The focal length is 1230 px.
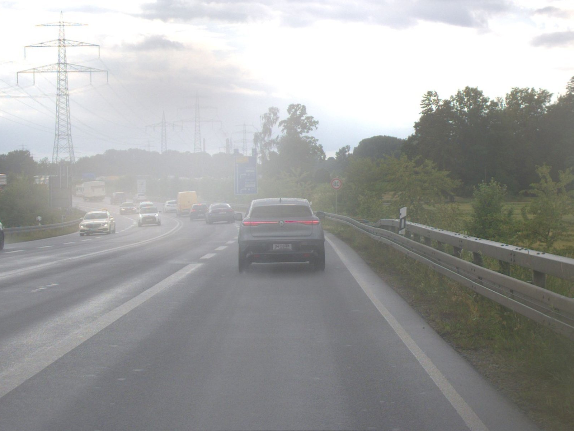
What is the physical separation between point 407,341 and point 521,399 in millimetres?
3400

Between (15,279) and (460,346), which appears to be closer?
(460,346)

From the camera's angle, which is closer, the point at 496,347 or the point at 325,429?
the point at 325,429

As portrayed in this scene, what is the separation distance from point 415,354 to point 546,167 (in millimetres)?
40887

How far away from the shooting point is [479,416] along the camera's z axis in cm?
837

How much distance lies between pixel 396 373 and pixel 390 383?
64cm

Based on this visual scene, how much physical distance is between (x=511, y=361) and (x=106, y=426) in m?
4.23

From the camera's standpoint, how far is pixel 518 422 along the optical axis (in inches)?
324

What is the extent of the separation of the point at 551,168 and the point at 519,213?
11377 millimetres

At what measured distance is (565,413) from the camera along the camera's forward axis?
860cm

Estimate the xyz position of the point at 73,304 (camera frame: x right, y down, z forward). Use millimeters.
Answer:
(-3060, 1261, 17600)

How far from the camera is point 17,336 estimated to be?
13.3m

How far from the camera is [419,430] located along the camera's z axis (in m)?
8.03

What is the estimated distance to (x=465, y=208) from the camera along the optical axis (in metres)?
72.9

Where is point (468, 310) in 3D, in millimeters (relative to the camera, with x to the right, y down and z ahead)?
(2332, 1217, 15800)

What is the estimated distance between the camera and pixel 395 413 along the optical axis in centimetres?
861

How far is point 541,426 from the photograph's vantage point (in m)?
8.03

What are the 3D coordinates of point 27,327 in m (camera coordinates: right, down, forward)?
(-3.03, 1.29, 14.33)

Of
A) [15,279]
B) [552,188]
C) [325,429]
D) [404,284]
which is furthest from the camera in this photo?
[552,188]

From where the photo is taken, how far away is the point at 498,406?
8781 millimetres

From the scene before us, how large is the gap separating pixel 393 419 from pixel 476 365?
270 cm

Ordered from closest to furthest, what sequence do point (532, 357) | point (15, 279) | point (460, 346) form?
point (532, 357) < point (460, 346) < point (15, 279)
